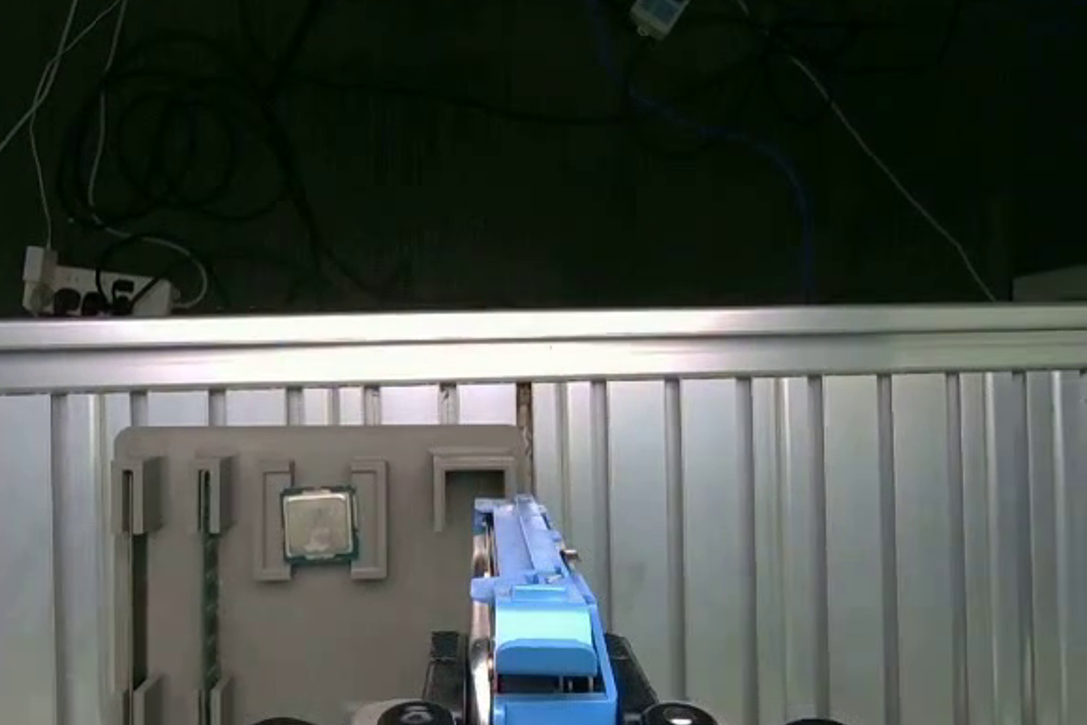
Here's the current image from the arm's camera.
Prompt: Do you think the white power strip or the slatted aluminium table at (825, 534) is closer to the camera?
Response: the slatted aluminium table

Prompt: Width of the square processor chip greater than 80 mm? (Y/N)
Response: N

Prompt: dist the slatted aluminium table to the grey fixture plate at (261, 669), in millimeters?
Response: 307 mm

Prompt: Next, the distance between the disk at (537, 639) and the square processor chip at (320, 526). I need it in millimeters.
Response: 256 mm

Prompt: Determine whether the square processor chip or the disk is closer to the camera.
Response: the disk

